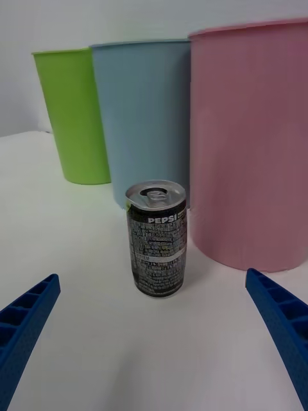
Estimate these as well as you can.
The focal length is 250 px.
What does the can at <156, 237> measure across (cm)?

Around 5.2 cm, I'd say.

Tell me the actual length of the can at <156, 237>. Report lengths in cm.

Roughly 11.2 cm.

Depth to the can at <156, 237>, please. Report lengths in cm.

It's about 21.4 cm away.

